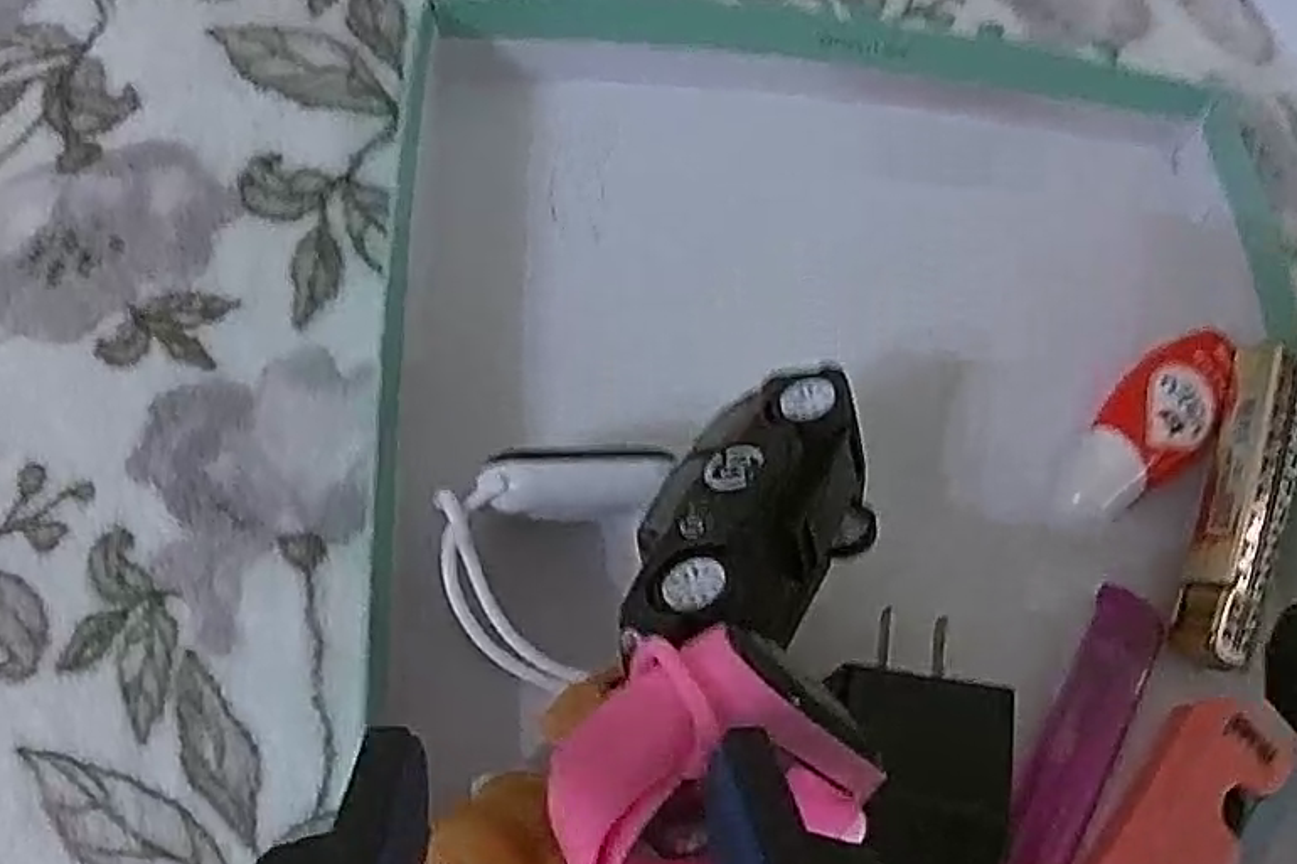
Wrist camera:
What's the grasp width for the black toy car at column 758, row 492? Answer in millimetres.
~33 millimetres
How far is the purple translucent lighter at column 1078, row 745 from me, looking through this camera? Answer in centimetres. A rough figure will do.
~20 centimetres
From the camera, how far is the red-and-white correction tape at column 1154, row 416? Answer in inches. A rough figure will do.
~9 inches
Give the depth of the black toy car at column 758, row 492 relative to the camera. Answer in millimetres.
~166 millimetres
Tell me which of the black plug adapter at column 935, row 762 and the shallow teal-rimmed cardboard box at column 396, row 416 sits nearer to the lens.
the black plug adapter
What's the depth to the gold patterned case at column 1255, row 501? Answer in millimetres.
~208 millimetres
